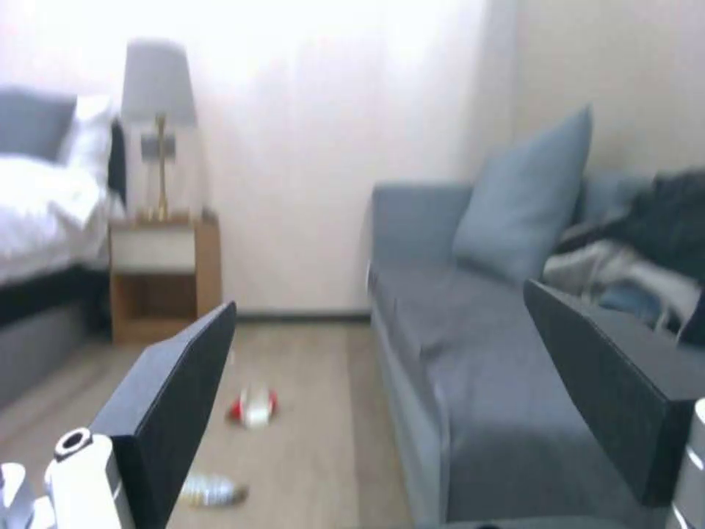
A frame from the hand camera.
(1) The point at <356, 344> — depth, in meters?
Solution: 1.76 meters
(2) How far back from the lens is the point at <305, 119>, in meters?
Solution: 1.92 meters
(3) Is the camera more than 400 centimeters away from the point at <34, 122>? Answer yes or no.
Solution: No
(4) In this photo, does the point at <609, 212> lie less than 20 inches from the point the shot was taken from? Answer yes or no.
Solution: No
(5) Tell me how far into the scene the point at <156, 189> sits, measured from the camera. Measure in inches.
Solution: 75 inches
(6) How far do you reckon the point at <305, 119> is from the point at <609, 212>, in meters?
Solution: 1.41 meters
